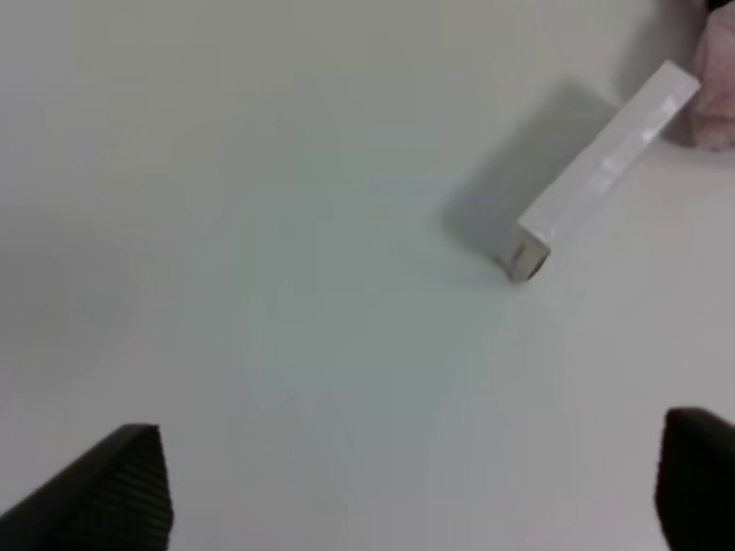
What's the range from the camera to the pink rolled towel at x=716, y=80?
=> ~18 inches
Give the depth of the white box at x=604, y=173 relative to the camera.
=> ~17 inches
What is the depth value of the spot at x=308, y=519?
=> ~18 inches
